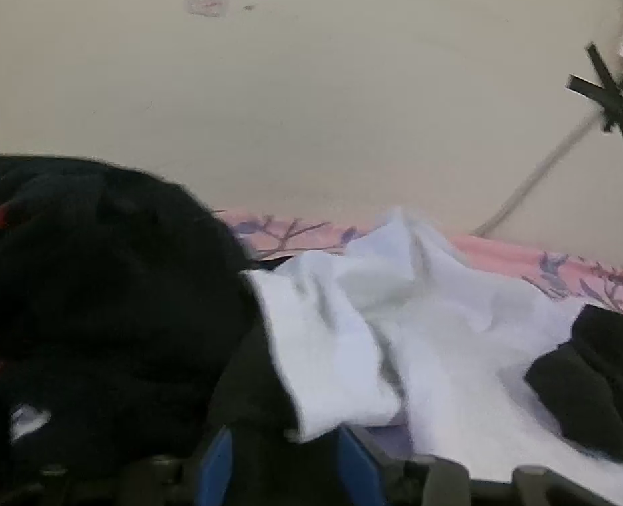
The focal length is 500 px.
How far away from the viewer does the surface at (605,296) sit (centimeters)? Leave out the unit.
61.5
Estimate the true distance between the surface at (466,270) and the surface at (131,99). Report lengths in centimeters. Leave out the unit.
33.7
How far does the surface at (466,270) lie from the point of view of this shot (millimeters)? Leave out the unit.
381
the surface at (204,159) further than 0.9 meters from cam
no
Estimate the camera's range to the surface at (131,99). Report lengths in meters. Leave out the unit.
0.434
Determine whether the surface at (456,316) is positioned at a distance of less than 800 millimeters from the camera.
yes
